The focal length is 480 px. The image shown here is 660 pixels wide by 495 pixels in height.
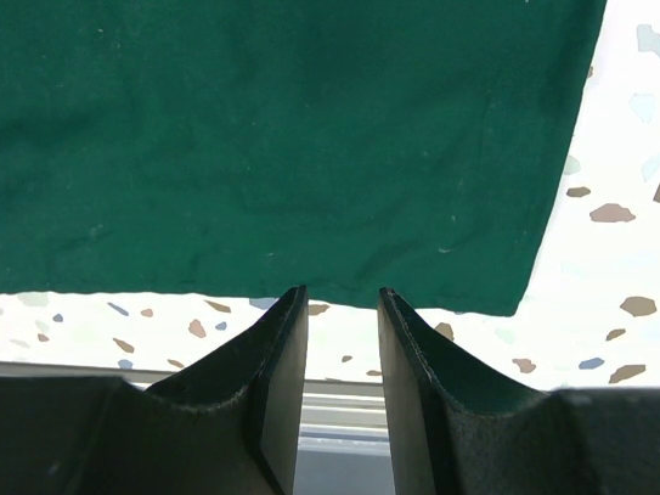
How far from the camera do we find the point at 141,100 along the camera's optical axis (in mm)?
207

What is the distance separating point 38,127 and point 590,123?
0.24 m

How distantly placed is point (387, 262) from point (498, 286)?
0.197ft

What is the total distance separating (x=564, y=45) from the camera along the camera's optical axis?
0.17 meters

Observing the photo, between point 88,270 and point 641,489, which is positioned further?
point 88,270

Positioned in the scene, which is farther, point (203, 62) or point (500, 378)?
point (203, 62)

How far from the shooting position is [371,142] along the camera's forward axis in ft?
0.68

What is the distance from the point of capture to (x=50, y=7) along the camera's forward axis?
18.7cm

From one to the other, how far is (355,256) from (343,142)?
6.7 cm

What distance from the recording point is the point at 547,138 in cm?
19.2

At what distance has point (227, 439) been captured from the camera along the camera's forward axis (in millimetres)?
53

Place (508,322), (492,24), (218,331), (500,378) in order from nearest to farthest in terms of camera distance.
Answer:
(500,378)
(492,24)
(508,322)
(218,331)

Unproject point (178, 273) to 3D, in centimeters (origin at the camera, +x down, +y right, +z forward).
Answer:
(1.5, -8.8, 28.0)

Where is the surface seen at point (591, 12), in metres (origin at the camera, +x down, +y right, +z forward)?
(-0.081, 0.090, 0.158)

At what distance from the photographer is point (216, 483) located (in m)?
0.06

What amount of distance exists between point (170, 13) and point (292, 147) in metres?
0.07

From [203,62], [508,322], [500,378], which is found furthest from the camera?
[508,322]

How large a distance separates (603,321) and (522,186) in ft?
0.40

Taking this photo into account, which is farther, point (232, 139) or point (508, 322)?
point (508, 322)

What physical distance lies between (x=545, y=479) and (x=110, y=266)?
28.5 cm

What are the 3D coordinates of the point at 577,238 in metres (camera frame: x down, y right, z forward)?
(-0.004, 0.124, 0.234)

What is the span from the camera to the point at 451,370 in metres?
0.08

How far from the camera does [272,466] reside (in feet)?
0.27
